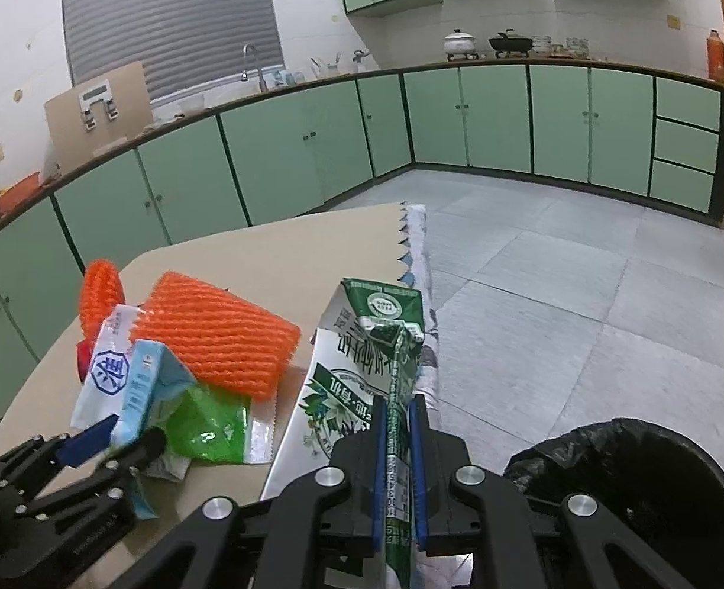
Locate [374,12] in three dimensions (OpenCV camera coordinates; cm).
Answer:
(3.2, -241.5, 243.1)

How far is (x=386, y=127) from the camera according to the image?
7.700 feet

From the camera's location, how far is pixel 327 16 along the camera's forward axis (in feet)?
7.552

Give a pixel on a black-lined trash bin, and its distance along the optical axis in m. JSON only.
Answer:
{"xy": [634, 478], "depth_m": 0.339}

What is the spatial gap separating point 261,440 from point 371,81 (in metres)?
2.442

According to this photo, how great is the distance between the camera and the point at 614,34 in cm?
146.7

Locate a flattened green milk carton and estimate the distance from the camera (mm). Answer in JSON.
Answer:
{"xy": [362, 359], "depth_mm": 144}

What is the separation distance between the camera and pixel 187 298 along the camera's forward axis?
0.253m

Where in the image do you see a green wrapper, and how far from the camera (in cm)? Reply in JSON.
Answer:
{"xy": [208, 424], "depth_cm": 21.6}

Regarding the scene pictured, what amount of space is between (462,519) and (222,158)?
6.235 feet

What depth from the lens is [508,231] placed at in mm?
1534

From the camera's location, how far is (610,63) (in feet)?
4.208

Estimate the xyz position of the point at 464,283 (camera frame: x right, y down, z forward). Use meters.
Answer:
(0.360, -0.041, 1.256)

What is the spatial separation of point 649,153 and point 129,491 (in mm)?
2216

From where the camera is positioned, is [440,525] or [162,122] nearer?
[440,525]

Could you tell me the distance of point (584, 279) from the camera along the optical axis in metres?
1.124

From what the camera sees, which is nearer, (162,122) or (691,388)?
(691,388)

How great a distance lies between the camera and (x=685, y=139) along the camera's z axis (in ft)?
3.862

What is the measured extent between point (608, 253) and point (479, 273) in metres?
0.580

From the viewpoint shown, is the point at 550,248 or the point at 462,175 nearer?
the point at 550,248
